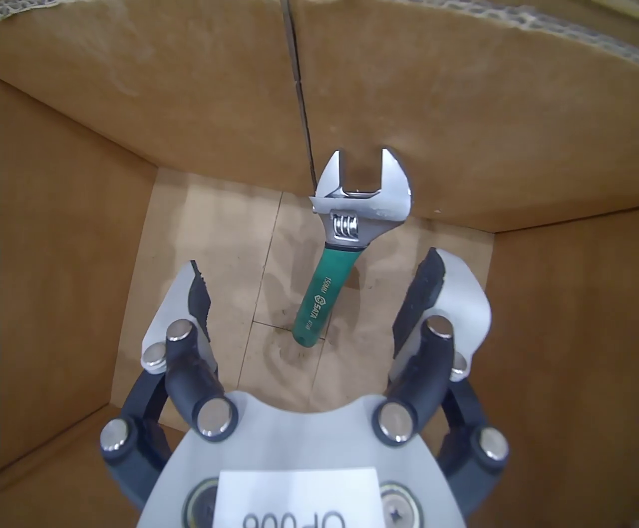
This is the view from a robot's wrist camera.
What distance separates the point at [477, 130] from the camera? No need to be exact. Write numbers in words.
Seven centimetres.
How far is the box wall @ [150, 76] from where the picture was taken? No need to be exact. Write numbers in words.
Eight centimetres.
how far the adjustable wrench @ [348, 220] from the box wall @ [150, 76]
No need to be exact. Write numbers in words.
Nine centimetres.
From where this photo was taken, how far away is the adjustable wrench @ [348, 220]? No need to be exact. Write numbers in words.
Eleven centimetres.
